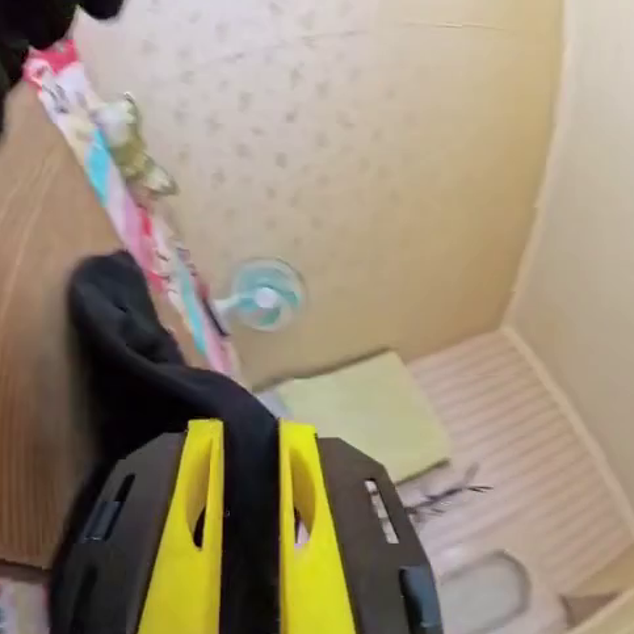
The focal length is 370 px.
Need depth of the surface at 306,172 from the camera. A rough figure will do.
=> 172 cm.
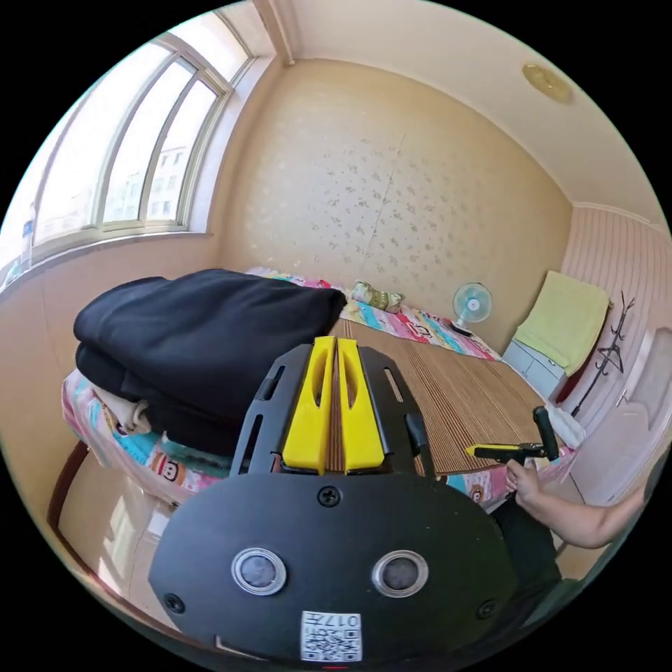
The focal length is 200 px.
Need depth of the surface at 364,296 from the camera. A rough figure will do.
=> 145 cm.
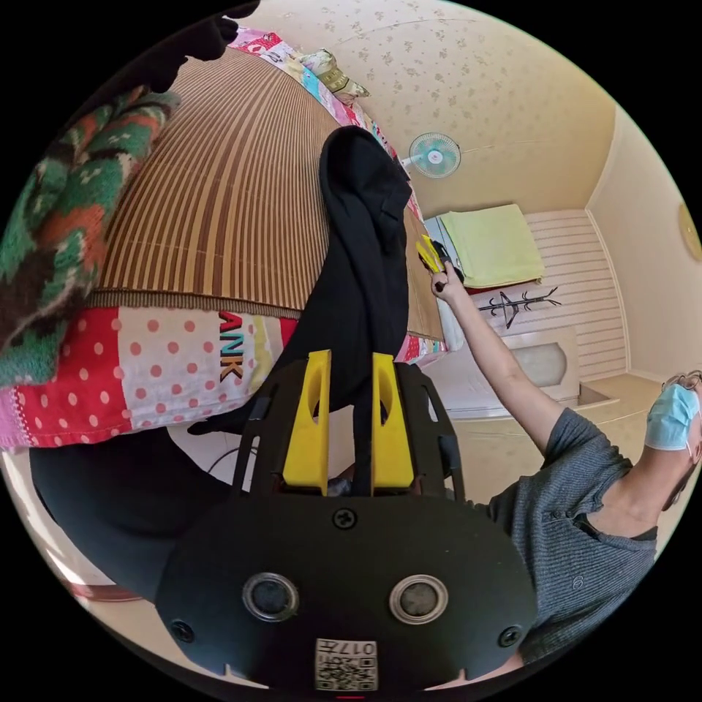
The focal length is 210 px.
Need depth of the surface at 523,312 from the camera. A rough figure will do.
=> 177 cm.
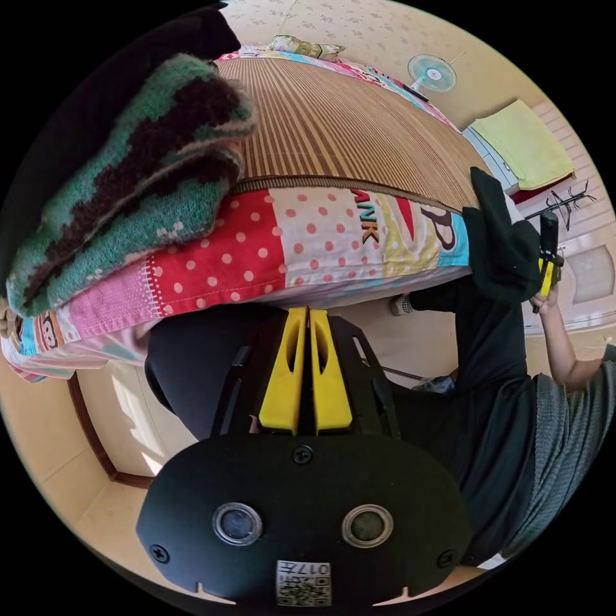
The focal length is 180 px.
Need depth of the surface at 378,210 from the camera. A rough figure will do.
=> 17 cm.
